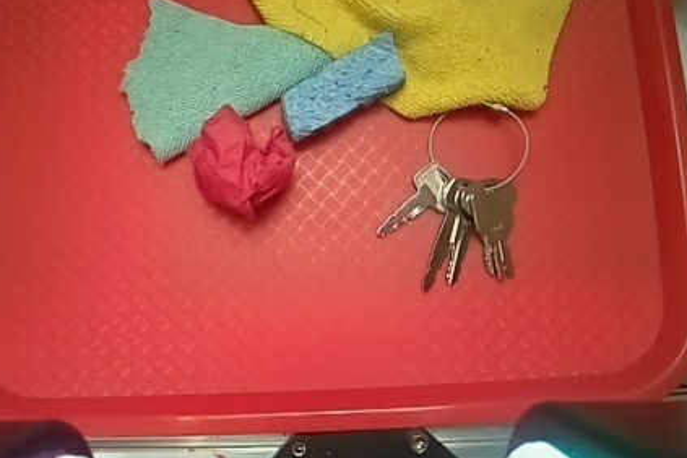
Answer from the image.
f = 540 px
The width of the small blue rectangular sponge at <346, 85> is 1 inch.
The range from the camera to the teal woven cloth scrap at <211, 72> is 11 inches.
Edge to edge, the crumpled dark-red paper ball at <242, 161> spans 2 inches.
The estimated depth of the large red textured plastic tray at <280, 333> from the camera is 11 inches.
From the lens, the small blue rectangular sponge at <346, 85> is about 10 inches away.
